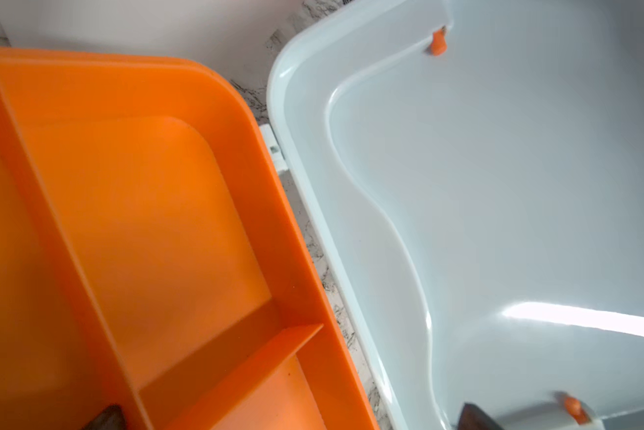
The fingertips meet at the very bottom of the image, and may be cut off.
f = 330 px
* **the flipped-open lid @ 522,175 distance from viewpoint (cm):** 16.1
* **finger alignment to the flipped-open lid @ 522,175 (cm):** 11.6 to the right, 3.9 up
